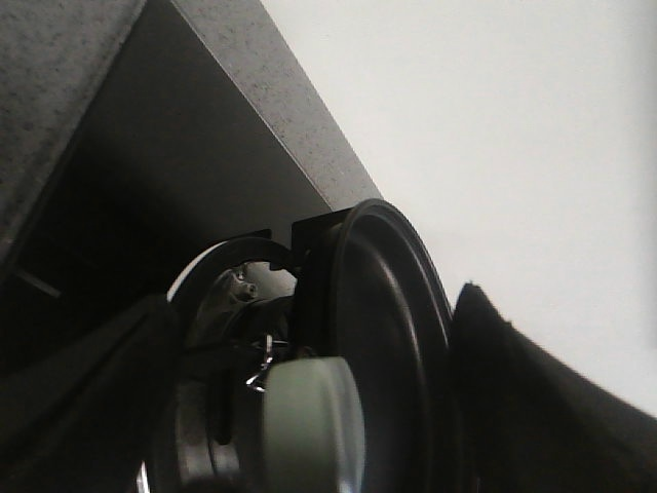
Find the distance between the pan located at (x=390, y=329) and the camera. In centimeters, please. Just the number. 27.9
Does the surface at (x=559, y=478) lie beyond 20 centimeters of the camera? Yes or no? No
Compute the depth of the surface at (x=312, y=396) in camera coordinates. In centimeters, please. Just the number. 9.8
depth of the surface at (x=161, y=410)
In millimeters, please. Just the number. 104
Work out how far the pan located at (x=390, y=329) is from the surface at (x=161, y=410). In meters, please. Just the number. 0.189
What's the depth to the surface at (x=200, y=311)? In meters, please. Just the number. 0.231
